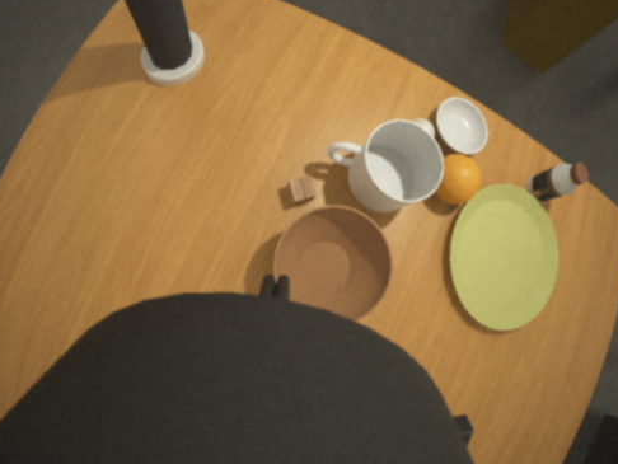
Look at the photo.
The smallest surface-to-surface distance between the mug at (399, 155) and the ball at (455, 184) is 0.6 inches.
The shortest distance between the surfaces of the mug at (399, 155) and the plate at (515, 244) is 2.8 inches.
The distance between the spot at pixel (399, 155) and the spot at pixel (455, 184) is 3.6 inches.
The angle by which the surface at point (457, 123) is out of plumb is 88 deg.
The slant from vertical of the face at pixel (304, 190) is 89 deg.
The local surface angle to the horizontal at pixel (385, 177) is 0 deg.
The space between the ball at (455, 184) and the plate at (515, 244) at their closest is 0.3 inches.
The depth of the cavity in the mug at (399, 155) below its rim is 3.2 inches.
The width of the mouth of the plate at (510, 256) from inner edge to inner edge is 8.4 inches.
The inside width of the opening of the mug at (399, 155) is 3.8 inches.
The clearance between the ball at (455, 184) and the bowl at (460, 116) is 0.5 inches.
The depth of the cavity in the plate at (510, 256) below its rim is 0.5 inches.
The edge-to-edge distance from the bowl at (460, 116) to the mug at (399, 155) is 2.2 inches.
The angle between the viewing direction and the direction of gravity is 11 deg.
